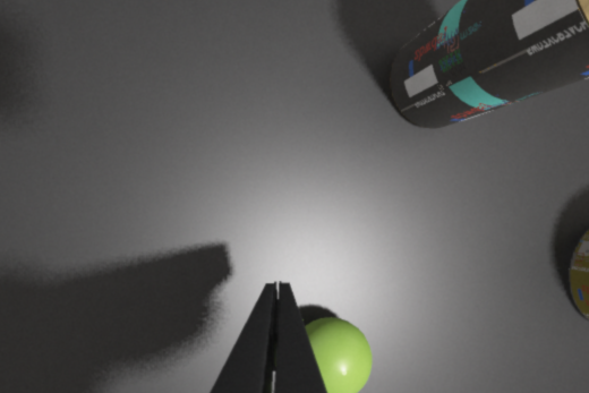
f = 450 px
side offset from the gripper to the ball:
28 millimeters to the right
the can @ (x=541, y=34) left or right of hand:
Right
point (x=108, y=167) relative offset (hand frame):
85 millimeters to the left, then 39 millimeters up, then 62 millimeters forward
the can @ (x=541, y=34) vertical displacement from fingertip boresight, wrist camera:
99 millimeters up
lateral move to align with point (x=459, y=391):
108 millimeters to the right
